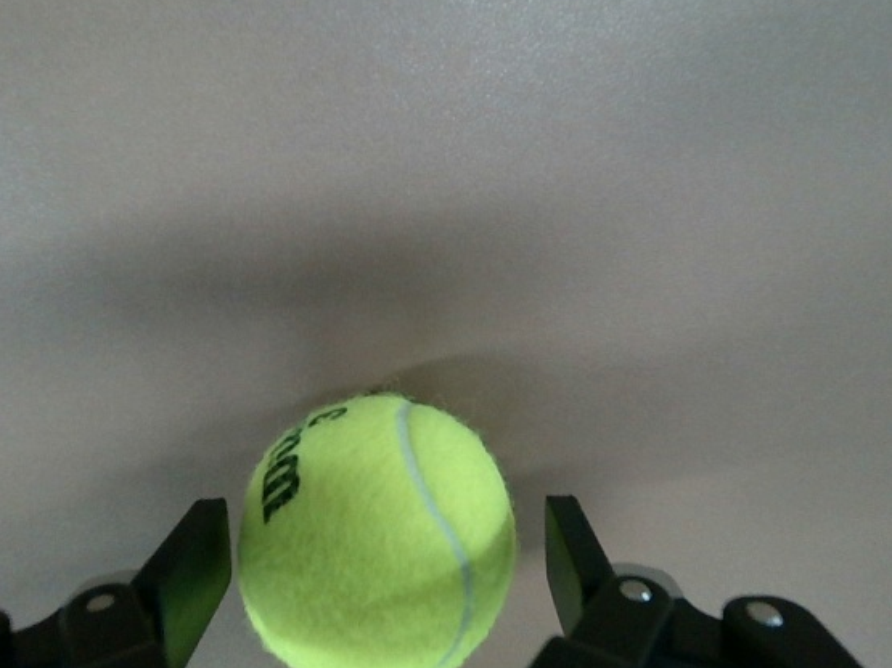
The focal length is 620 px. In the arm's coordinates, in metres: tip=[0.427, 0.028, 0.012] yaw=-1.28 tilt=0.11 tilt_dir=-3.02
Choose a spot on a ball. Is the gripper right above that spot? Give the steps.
Ball: pixel (380, 533)
Going straight down, the gripper lands at: (386, 516)
Offset right in the picture ≈ 0.002 m
Offset up in the picture ≈ 0.019 m, ignoring height (the point only appears below the landing spot because of the viewpoint)
Picture right, in the arm's axes = (cos(yaw), sin(yaw)) = (cos(-1.28), sin(-1.28)) = (0.287, -0.958)
Picture up, in the arm's axes = (-sin(yaw), cos(yaw)) = (0.958, 0.287)
Move = offset right × picture right + offset up × picture up = 0.002 × (0.287, -0.958) + 0.019 × (0.958, 0.287) = (0.019, 0.004) m
New position = tip + move = (0.427, 0.028) + (0.019, 0.004) = (0.446, 0.032) m
Distance to move = √(0.019² + 0.004²) = 0.019 m
Lined up (within 0.02 m)? 0.019 < 0.02, so yes
